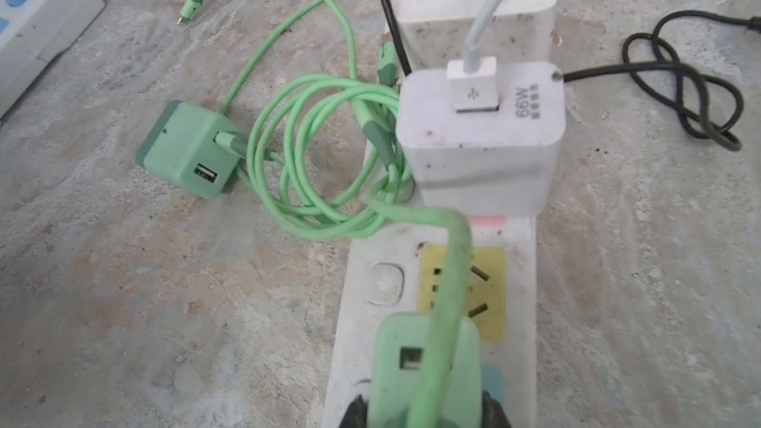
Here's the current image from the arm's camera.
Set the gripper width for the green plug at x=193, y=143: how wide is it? About 5.1 centimetres across.
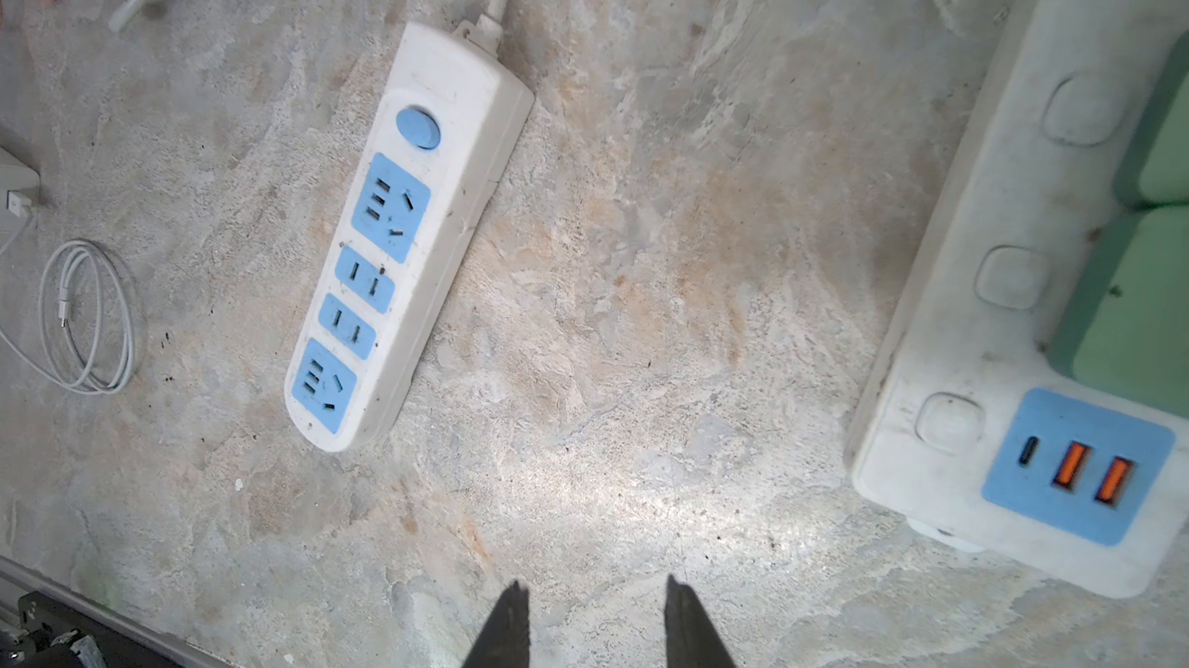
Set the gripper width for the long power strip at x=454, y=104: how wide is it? About 5.8 centimetres across.
